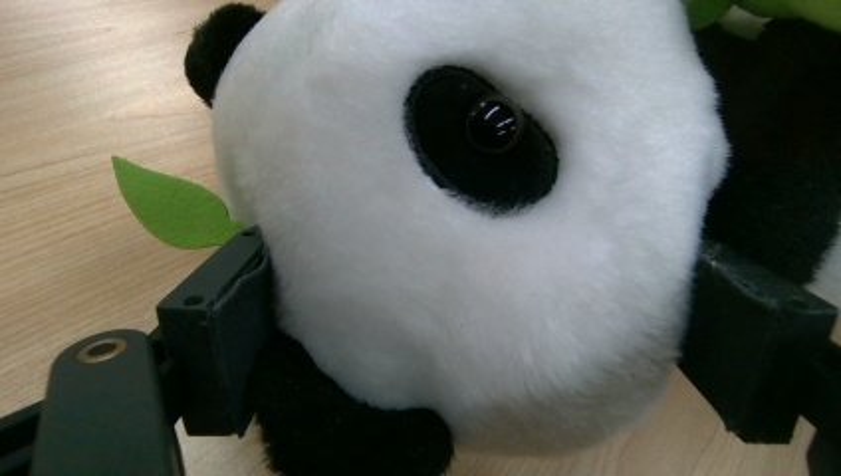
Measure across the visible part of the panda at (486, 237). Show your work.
Physical span ≈ 7.9 cm
Endpoints: (264, 237), (699, 237)
Span in pixels = 699 - 264 = 435 px
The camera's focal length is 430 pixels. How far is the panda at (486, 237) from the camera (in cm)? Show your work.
Distance = focal length × physical span / span in pixels = 430 × 7.9 / 435 = 7.8 cm
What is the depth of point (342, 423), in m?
0.075
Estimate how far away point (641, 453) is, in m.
0.142
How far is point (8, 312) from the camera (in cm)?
12.3
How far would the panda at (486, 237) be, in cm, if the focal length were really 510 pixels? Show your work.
Distance = focal length × physical span / span in pixels = 510 × 7.9 / 435 = 9.3 cm
